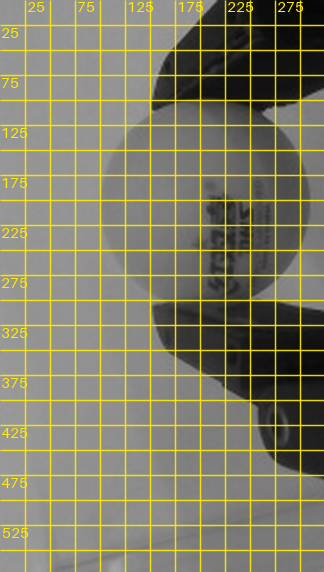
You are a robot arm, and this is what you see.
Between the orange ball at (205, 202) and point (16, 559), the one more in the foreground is the orange ball at (205, 202).
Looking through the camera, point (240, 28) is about 61 millimeters away.
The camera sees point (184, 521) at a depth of 196 millimeters.
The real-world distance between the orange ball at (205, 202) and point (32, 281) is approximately 191 millimeters.
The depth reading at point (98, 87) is 241 millimeters.
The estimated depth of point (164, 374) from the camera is 207 millimeters.
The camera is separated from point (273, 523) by 180 millimeters.
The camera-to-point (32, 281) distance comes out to 247 millimeters.
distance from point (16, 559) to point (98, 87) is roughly 228 millimeters
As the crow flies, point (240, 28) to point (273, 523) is 170 millimeters.
